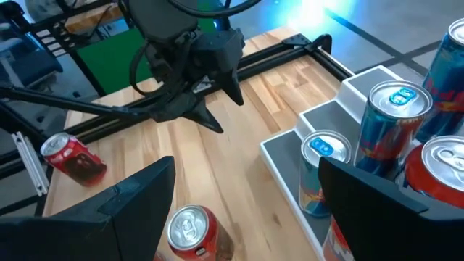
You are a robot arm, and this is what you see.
(1) Compared with the jaws, is the blue-tabbed can at (399, 104) on the left or the right?
Solution: right
(2) For the blue-and-silver can at (324, 143), what's the left/right correction for the gripper?
Solution: right: 0.090 m
(3) How far ahead of the fingertips, along the gripper's axis, is the blue-and-silver can at (324, 143)?
Solution: 0.139 m
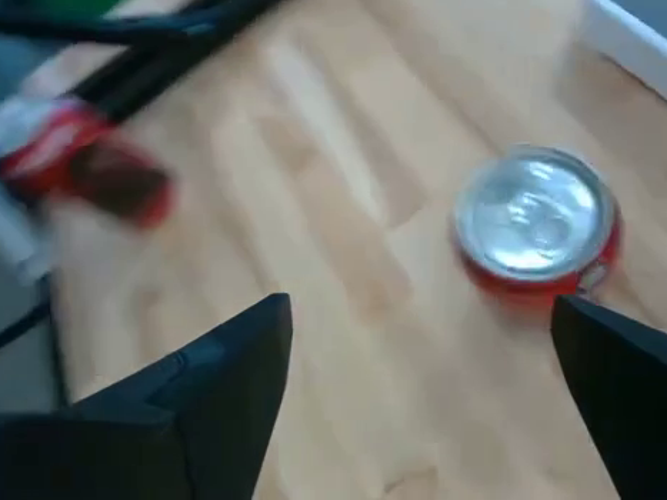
(4) Compared with the jaws, is the red can at (44, 142) on the left or the right?
Solution: left
(5) How far ahead of the fingertips, along the gripper's axis, is the red can at (44, 142)?
Solution: 0.211 m
